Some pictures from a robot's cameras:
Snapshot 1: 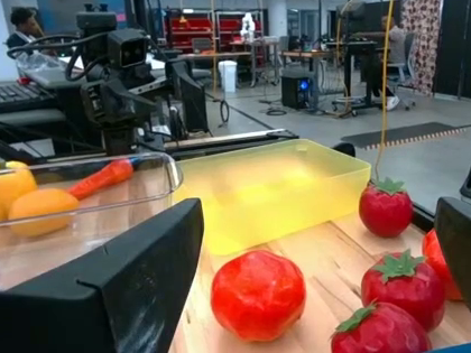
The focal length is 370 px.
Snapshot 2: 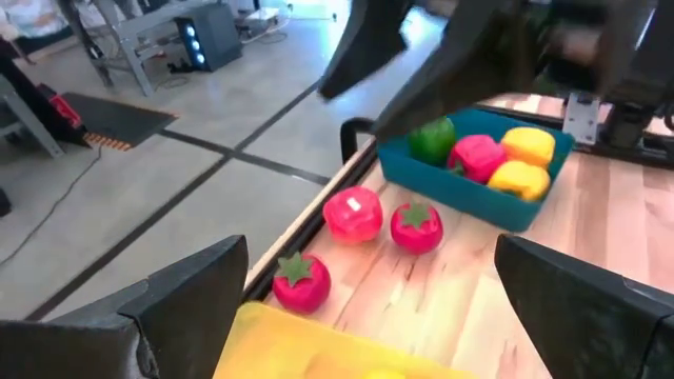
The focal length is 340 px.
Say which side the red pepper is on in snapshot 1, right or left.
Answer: Left.
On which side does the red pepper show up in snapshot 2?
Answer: Right.
